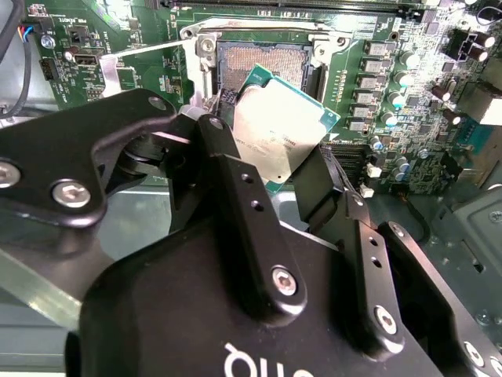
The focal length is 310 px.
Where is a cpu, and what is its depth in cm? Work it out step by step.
Position in the image: (276, 118)
Edges: (235, 104), (309, 152)
Apparent size = sqrt((309 - 235)^2 + (152 - 104)^2) = 88 px
Physical size ≈ 4.4 cm
Distance from the camera = focal length * physical size / apparent size = 310 * 4.4 / 88 = 15.5 cm
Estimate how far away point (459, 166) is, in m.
0.228
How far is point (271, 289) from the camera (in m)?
0.062
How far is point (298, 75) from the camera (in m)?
0.202
